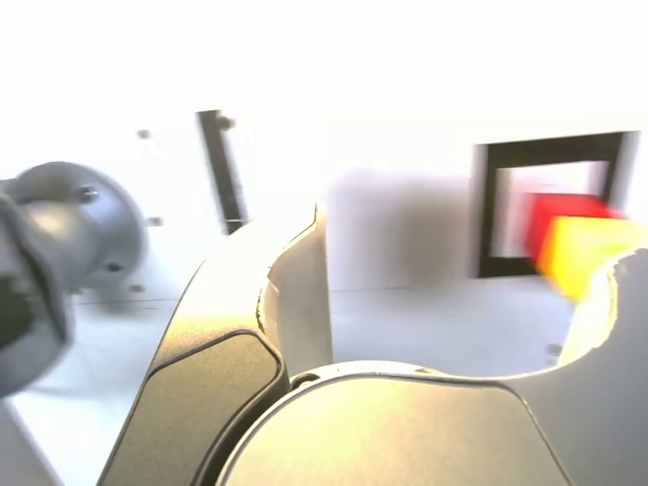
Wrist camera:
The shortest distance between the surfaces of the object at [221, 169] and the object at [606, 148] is 17.4 cm.
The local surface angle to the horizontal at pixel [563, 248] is 89 deg.
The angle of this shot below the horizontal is 63 deg.
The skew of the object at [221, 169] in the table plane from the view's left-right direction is 82 deg.
